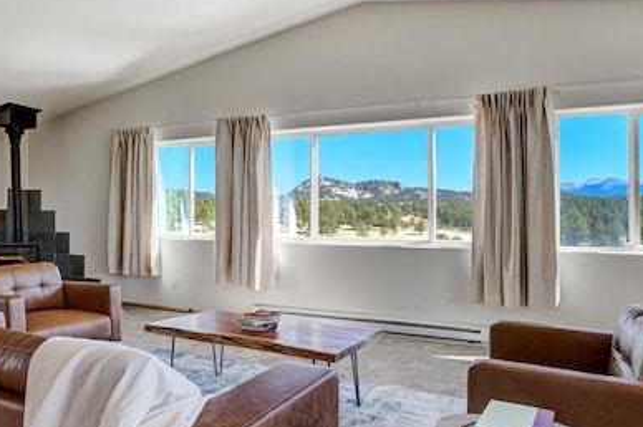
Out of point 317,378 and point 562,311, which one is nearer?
point 317,378

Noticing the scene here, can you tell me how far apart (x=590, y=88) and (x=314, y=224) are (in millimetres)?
2684

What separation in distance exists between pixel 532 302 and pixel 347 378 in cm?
172

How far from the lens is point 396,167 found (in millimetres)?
4973

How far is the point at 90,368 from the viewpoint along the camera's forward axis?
124 cm

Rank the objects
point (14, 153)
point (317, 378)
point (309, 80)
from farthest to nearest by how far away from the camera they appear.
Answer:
point (14, 153), point (309, 80), point (317, 378)

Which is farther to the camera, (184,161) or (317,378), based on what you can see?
(184,161)

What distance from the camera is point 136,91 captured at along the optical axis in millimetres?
6143

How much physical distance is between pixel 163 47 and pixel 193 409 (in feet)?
15.2

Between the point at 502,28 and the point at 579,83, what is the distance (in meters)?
0.76

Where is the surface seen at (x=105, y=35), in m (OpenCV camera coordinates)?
(-2.03, -1.66, 4.69)

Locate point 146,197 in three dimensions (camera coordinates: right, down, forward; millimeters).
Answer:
(-2088, -182, 5912)

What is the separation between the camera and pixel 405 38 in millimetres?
4727

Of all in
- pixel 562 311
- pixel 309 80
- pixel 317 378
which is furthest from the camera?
pixel 309 80

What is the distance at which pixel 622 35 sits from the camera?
406cm

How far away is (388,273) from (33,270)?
309cm

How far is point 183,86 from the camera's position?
19.0ft

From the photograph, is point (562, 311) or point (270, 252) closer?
point (562, 311)

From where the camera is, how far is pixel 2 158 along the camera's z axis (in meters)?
6.74

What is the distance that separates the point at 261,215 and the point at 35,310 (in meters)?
2.23

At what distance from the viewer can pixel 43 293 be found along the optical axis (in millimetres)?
3967

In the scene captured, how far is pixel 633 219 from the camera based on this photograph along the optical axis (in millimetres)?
4102

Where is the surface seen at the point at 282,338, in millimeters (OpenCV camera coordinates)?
(-238, 747, 2971)
